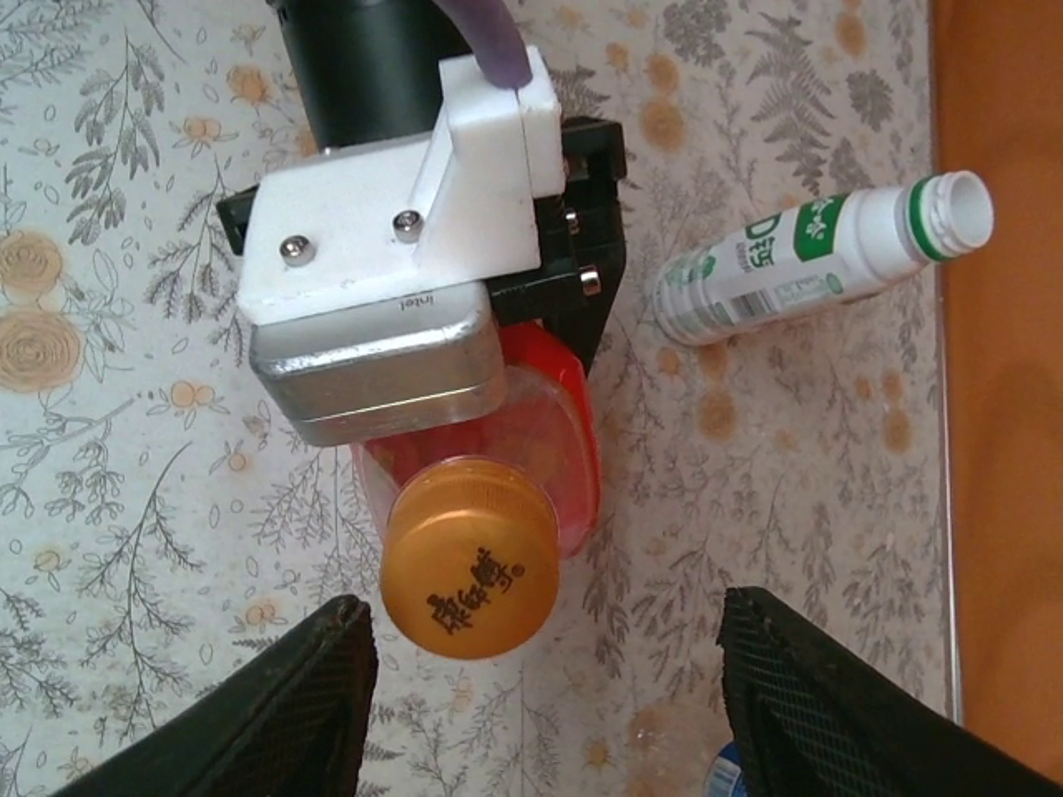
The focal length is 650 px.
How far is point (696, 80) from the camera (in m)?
0.488
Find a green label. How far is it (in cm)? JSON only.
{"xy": [816, 229], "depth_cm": 32.7}
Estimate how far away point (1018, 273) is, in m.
0.581
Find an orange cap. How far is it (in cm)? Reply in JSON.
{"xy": [469, 578], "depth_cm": 10.4}
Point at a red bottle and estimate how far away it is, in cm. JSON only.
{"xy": [558, 437], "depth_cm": 14.3}
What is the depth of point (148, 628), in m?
0.304
